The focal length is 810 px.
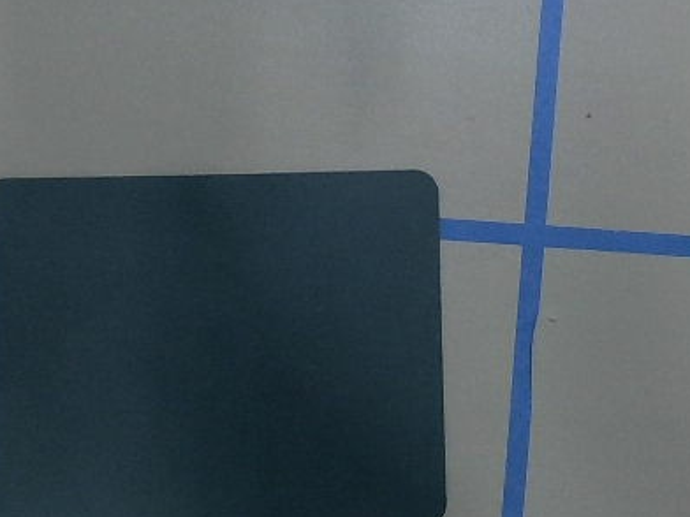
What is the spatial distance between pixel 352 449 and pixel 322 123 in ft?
0.493

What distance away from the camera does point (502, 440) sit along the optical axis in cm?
38.0

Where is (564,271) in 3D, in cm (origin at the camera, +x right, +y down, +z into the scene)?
(10.1, 0.6, 37.6)

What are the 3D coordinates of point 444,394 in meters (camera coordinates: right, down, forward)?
(0.046, 0.063, 0.379)

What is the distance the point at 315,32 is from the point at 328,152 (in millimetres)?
55

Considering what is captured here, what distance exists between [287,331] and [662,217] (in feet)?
0.594

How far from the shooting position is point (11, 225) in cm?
37.0

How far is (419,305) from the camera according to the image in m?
0.375

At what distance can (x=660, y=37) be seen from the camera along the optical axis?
36.9 cm

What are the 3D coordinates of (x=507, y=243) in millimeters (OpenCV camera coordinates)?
(75, -7, 374)

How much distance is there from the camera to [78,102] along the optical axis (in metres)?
0.368

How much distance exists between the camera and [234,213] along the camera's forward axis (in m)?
0.371

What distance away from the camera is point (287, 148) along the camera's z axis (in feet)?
1.215

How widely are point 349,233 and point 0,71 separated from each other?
175 millimetres

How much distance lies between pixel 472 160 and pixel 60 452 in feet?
0.760

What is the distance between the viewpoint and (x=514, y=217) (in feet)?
1.226

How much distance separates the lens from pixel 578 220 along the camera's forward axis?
1.228 ft

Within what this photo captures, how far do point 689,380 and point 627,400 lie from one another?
0.099 ft
